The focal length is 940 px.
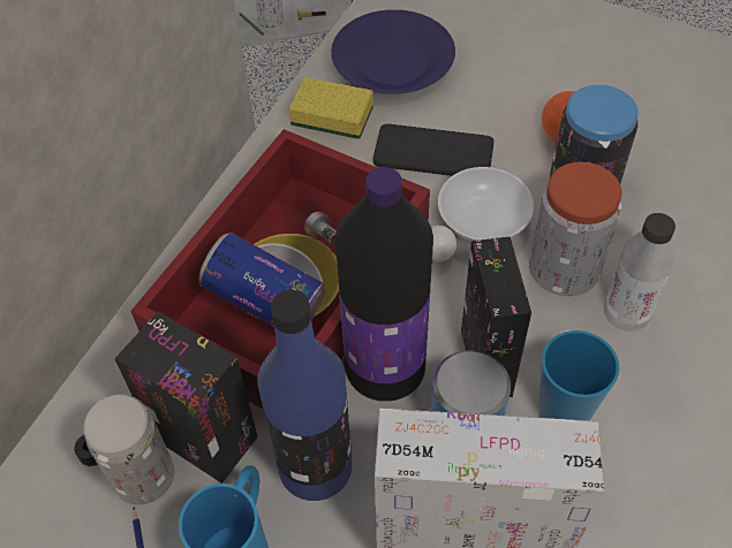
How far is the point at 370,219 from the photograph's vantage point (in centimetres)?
79.5

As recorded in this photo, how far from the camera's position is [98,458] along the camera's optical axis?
86.0 cm

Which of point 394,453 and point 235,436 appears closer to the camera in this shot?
point 394,453

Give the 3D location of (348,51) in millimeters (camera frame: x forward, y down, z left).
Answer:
(1307, -312, 24)

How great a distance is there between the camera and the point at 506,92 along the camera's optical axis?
126.9cm

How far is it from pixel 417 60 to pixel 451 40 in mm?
53

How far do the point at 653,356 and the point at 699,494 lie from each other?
0.16 metres

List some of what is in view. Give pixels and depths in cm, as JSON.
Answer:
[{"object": "ball", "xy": [443, 243], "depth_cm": 107.8}, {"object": "box", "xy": [190, 394], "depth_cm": 82.7}, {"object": "cup", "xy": [575, 373], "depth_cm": 97.3}, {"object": "bottle", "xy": [384, 289], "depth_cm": 83.1}]

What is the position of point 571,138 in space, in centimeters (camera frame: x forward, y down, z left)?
(107.8, -15.6, -23.6)

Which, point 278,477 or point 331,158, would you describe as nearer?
point 278,477

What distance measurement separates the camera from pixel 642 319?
103.2 cm

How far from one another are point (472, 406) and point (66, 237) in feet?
2.94

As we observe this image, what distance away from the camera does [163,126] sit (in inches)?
66.17

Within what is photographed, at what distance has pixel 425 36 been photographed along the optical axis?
1.32m

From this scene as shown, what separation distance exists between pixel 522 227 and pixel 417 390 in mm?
237

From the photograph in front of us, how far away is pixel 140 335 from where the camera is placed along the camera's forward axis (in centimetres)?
86.3

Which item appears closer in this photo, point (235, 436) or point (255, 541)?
point (255, 541)

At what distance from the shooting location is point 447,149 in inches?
47.31
